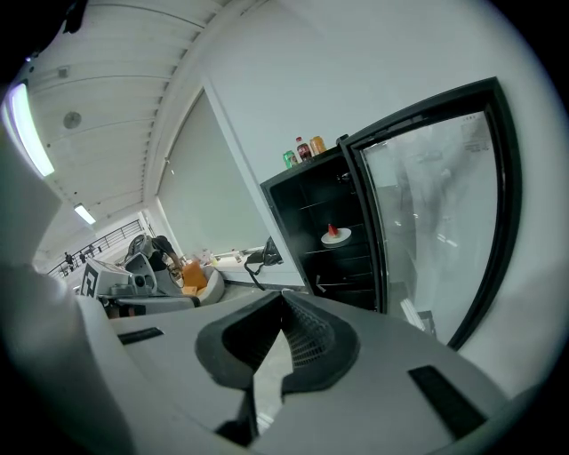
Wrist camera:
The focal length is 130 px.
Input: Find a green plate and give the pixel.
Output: Can't see any green plate.
Input: How far back from the lens is the surface at (242, 281) in cm? Number only.
Output: 170.4
Input: Find the plate. Give the pixel, then the depth in cm.
Output: (342, 236), 62.7 cm
Input: Where along the depth axis is the surface at (369, 235), counting from the camera in cm? Number only.
Output: 38.8
